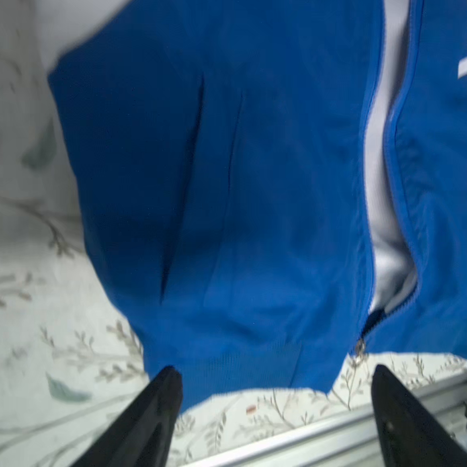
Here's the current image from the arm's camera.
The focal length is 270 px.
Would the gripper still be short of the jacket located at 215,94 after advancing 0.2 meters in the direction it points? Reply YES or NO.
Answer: NO
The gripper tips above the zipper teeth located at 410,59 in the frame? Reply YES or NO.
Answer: NO
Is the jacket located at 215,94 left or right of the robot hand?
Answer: left
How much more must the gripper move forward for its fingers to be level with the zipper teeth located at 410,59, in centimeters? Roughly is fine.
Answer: 15
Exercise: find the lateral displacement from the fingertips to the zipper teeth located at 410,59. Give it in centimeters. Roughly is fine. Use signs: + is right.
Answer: +9
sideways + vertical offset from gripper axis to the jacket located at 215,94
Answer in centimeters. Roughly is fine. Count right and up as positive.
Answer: -3, +8
